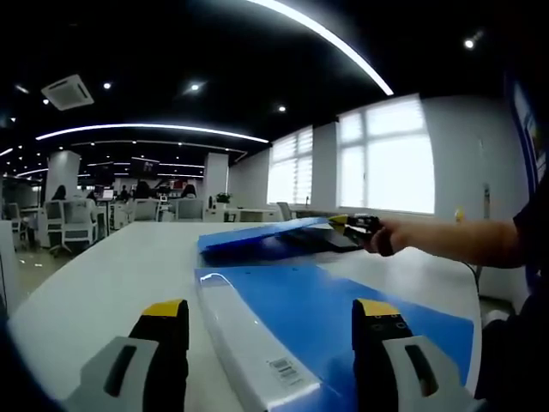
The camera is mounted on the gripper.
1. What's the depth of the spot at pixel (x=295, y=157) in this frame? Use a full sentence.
Seen from the camera, the spot at pixel (x=295, y=157) lies at a depth of 4.03 meters.
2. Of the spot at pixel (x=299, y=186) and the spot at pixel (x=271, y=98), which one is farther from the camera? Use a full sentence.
Depth comparison of the spot at pixel (x=271, y=98) and the spot at pixel (x=299, y=186): the farther is the spot at pixel (x=299, y=186).
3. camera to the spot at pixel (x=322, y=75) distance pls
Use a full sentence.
From the viewpoint of this photo, the spot at pixel (x=322, y=75) is 2.04 meters away.
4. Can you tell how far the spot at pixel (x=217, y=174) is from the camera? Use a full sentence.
The distance from the camera to the spot at pixel (x=217, y=174) is 5.63 meters.
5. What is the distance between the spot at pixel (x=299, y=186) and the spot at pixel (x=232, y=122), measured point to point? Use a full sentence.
The Euclidean distance from the spot at pixel (x=299, y=186) to the spot at pixel (x=232, y=122) measures 2.21 meters.
